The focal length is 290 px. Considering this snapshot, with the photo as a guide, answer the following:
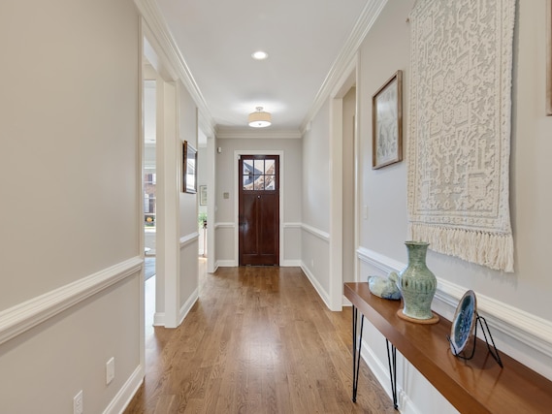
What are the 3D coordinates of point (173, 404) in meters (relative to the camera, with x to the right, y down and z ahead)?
(-0.61, 1.16, 1.68)

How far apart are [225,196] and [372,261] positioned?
3.75m

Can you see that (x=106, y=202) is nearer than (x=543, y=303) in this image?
No

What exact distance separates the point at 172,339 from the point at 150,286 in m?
1.85

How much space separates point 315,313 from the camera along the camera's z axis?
314cm

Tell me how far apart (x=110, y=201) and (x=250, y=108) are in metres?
2.92

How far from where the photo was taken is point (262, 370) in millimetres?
2051

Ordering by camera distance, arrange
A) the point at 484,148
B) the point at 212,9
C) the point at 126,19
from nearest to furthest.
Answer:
1. the point at 484,148
2. the point at 126,19
3. the point at 212,9

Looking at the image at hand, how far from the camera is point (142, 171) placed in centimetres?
184

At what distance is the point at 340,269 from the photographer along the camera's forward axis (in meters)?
3.23

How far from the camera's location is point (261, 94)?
3509mm

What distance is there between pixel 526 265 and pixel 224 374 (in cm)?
185

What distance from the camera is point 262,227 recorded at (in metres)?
5.47

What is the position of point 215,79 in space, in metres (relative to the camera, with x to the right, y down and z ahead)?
(-0.65, -1.37, 3.06)

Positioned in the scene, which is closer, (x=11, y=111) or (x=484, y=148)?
(x=11, y=111)

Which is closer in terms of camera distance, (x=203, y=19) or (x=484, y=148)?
(x=484, y=148)

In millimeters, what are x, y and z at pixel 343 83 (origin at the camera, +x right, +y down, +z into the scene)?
(646, -1182, 2797)

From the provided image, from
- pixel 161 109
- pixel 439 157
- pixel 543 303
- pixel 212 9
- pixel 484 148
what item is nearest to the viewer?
pixel 543 303

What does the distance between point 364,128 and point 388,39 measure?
0.59 meters

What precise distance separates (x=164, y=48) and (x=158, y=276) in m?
1.98

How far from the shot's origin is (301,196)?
541cm

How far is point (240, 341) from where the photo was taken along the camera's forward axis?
8.10 ft

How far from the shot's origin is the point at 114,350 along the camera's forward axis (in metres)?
1.54
